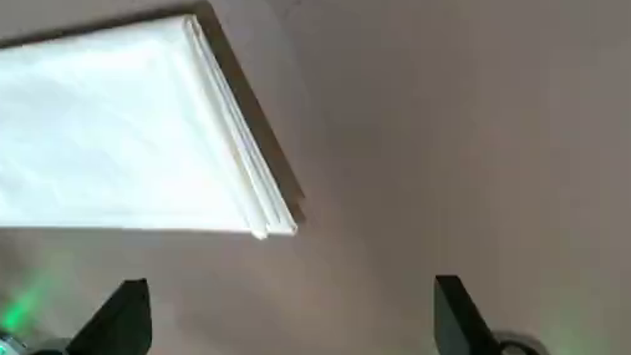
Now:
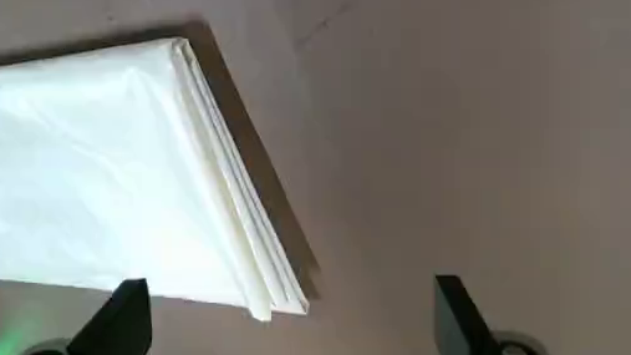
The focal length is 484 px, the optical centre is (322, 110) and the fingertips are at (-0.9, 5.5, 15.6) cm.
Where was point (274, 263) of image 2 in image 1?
[269, 193]
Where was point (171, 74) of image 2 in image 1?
[184, 45]
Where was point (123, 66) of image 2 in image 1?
[145, 39]
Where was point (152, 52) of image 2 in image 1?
[168, 27]
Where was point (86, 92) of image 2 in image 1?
[112, 61]
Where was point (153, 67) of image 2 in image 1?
[170, 40]
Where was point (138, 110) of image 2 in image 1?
[157, 75]
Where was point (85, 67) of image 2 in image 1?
[111, 41]
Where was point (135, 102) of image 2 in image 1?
[154, 69]
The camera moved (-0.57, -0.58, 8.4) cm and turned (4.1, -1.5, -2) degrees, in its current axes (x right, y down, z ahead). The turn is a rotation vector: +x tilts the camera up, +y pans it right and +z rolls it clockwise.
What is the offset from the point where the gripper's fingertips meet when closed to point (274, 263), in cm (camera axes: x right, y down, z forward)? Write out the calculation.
Match in image 1: (269, 193)
Lens distortion: small
Without the rotation = (269, 193) rotated by (-4.1, 1.5, 2) degrees = (278, 227)
Parallax in y = 227 − 263 = -36 px
Pixels from centre = 227 − 110 = 117 px
Depth = (focal length × move down − pixels from centre × move ahead) ÷ parallax = (484 × (-0.58) − 117 × 8.4) ÷ (-36) = (-280.72 − 982.8) ÷ (-36) = -1263.52 ÷ (-36) = 35.1 cm
Right of the camera = (x − centre x) × depth ÷ focal length = (274 − 322) × 35.1 ÷ 484 = -3.5 cm
Down from the camera = (y − centre y) × depth ÷ focal length = (263 − 110) × 35.1 ÷ 484 = 11.1 cm
Offset = (right, down, depth) − fingertips = (-3.5, 11.1, 35.1) − (-0.9, 5.5, 15.6) = (-2.6, 5.6, 19.5) cm
Between the fingers? no
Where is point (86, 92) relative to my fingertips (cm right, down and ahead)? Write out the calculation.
Match in image 1: (112, 61)
Lens distortion: small
Without the rotation = (112, 61) rotated by (-4.1, 1.5, 2) degrees = (129, 89)
Parallax in x = 129 − 86 = 43 px
Pixels from centre = 129 − 322 = -193 px
Depth = (focal length × move right − pixels from centre × move ahead) ÷ parallax = (484 × (-0.57) − (-193) × 8.4) ÷ 43 = (-275.88 − (-1621.2)) ÷ 43 = 1345.32 ÷ 43 = 31.3 cm
Right of the camera ≈ -15.4 cm
Down from the camera ≈ -1.2 cm
Offset = (right, down, depth) − fingertips = (-15.4, -1.2, 31.3) − (-0.9, 5.5, 15.6) = (-14.5, -6.7, 15.7) cm
Between the fingers? no
